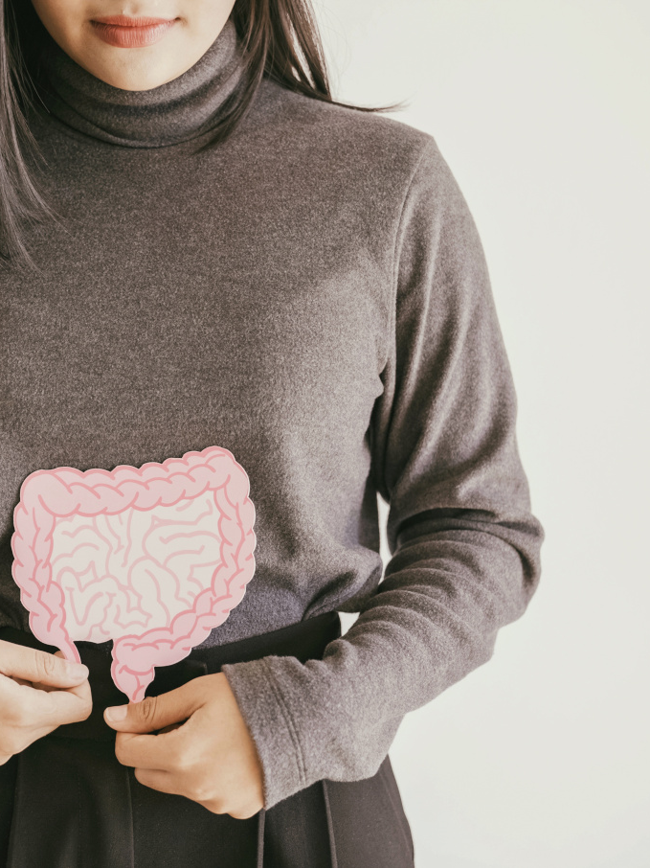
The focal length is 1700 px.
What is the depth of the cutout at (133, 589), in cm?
104.0
